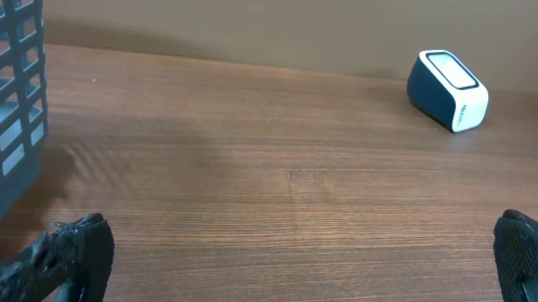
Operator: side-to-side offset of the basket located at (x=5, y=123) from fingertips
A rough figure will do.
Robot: Left: 21 centimeters
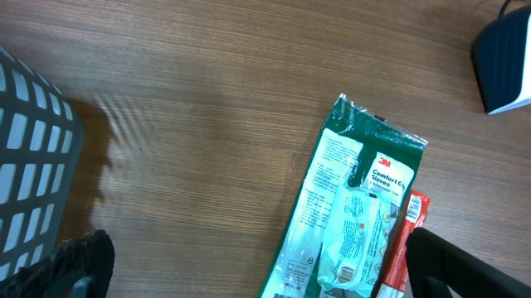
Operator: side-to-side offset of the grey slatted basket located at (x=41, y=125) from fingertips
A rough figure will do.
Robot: Left: 17 centimeters
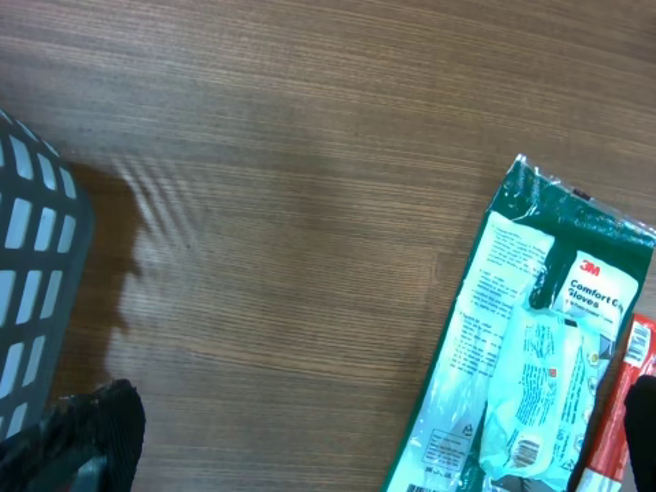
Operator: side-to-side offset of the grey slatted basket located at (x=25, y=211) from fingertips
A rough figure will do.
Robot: Left: 17 centimeters
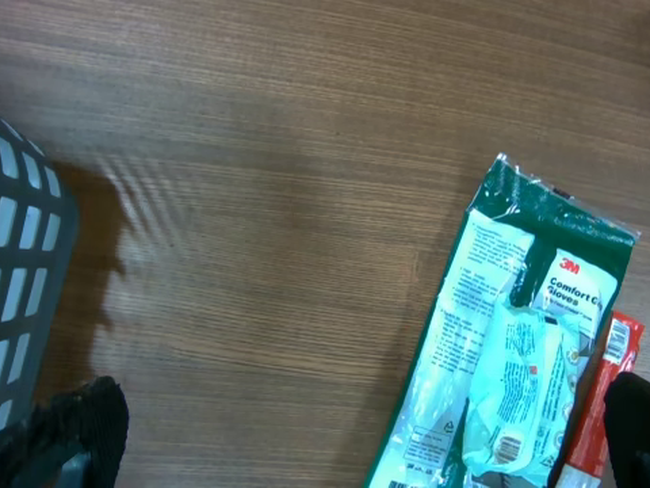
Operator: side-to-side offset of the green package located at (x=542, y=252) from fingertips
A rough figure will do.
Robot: Right: 12 centimeters
